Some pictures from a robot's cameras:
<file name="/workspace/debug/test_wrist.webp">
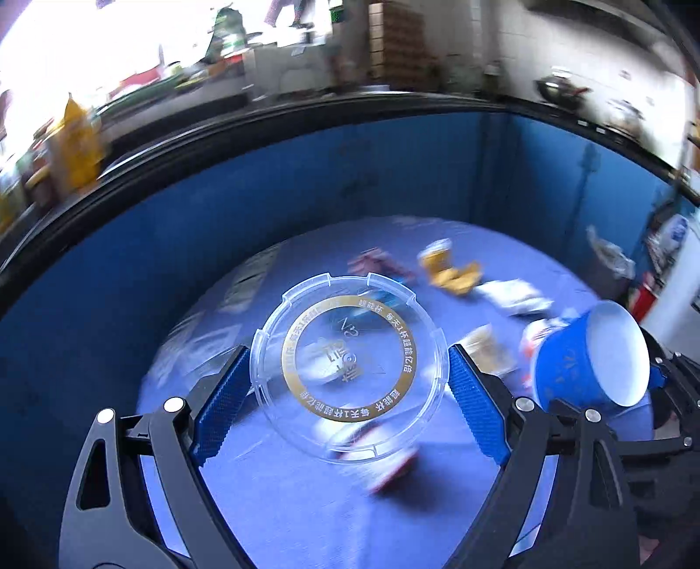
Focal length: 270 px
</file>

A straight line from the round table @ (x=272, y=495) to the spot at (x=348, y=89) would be 116.9 centimetres long.
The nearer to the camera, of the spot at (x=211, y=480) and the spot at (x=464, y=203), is the spot at (x=211, y=480).
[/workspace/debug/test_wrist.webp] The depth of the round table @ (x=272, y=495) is 15.0 centimetres.
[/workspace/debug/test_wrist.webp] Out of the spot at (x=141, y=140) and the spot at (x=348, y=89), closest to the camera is the spot at (x=141, y=140).
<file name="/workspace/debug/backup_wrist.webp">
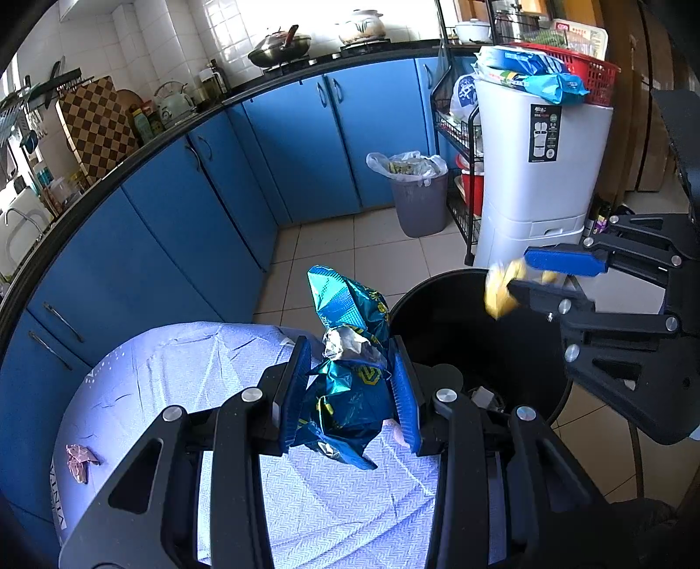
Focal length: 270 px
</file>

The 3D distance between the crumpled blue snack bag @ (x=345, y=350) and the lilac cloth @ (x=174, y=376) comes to 22.3 centimetres.
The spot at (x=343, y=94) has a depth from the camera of 91.6 centimetres.
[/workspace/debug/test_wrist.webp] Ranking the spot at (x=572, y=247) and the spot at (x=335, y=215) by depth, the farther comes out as the spot at (x=572, y=247).
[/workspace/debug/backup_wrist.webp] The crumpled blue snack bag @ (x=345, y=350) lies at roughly 9.8 centimetres from the camera.
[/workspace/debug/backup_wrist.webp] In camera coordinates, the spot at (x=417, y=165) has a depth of 100.2 centimetres.
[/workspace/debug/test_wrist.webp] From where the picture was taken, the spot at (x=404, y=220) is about 42.8 centimetres away.
